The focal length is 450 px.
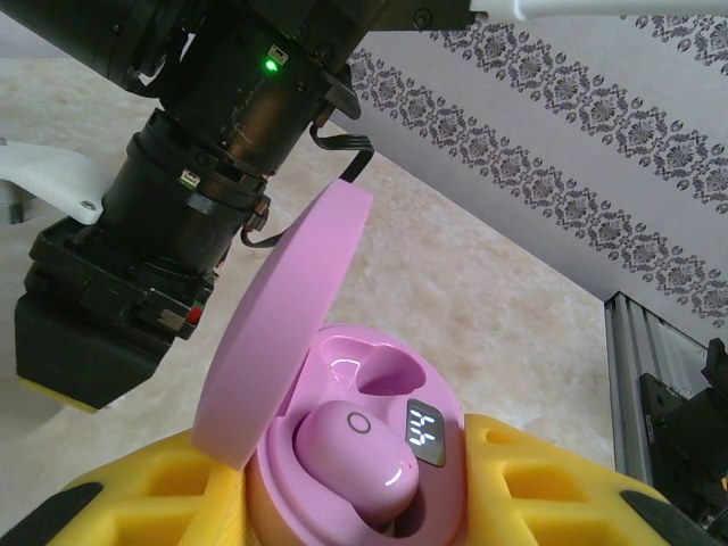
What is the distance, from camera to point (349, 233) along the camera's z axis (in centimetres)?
6.8

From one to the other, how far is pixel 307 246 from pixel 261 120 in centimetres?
12.7

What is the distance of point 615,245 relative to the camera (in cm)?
67.9

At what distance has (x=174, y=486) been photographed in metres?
0.07

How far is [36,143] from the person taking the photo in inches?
14.70

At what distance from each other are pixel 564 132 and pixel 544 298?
261 mm

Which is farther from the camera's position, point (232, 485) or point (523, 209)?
point (523, 209)

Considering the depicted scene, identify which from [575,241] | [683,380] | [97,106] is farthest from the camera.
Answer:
[575,241]

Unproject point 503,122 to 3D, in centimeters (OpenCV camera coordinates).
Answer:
(22.5, -23.6, 68.1)

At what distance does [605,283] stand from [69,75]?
776 mm

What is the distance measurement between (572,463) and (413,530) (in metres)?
0.03

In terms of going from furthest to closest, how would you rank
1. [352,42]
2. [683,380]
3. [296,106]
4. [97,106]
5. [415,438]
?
[683,380]
[97,106]
[296,106]
[352,42]
[415,438]

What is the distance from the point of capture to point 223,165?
18.0cm

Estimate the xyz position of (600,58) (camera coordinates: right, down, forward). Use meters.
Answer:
(0.330, -0.295, 0.599)

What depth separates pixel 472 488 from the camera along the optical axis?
0.221ft

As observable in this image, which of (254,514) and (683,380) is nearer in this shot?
(254,514)

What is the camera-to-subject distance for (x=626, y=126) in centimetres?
61.6

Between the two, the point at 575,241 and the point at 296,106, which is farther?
the point at 575,241

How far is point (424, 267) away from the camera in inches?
19.61

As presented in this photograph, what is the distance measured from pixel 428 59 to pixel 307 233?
2.361 ft

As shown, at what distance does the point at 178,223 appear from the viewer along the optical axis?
0.604ft

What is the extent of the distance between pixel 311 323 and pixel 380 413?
36mm

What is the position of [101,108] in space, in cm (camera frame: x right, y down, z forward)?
(-26.3, -17.4, 45.8)
